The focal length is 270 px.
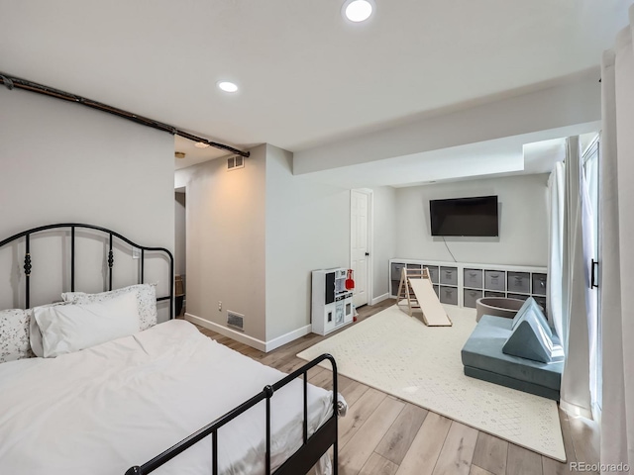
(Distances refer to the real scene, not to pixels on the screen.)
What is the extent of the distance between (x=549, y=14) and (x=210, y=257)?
4013 millimetres

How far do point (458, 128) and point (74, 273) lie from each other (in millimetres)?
3415

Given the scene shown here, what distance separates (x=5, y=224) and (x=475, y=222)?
598 cm

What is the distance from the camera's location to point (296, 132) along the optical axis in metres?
2.86

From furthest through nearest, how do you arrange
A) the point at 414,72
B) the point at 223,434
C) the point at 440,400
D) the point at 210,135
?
the point at 210,135, the point at 440,400, the point at 414,72, the point at 223,434

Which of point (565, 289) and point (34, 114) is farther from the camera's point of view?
point (565, 289)

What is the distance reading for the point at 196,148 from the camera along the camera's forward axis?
136 inches

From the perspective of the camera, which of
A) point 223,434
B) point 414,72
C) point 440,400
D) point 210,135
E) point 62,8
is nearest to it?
point 223,434

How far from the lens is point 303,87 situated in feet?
6.58

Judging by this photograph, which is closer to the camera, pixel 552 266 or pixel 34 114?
pixel 34 114

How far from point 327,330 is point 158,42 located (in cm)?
347

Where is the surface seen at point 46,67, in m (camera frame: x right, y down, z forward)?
(-1.78, -1.12, 1.77)

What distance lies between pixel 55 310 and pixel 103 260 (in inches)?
23.8

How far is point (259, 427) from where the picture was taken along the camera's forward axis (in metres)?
1.18

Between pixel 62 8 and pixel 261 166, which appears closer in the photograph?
pixel 62 8

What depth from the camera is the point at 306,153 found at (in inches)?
135

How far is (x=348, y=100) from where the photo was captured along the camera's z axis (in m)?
2.19

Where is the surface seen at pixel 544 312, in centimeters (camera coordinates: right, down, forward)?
(346, 114, 409)

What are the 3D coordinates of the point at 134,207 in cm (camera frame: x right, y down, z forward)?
(-167, -28, 246)

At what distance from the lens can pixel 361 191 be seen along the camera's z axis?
5.02 m

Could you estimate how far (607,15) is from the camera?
1346 millimetres

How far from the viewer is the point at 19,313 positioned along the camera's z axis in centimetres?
172

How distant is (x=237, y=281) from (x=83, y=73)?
98.1 inches
